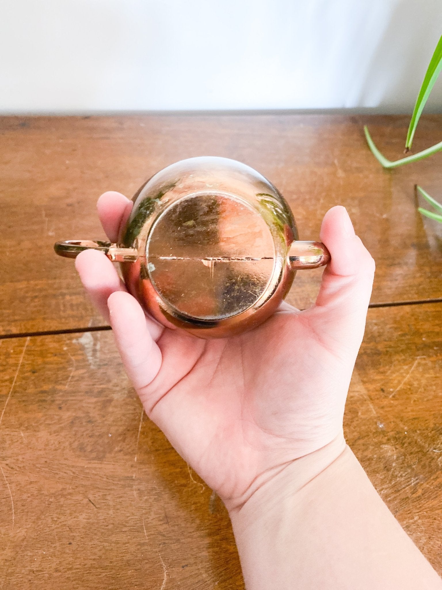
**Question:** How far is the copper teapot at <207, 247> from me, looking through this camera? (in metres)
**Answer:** ~0.238 metres

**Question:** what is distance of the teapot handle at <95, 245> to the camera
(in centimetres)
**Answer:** ~24.6 centimetres

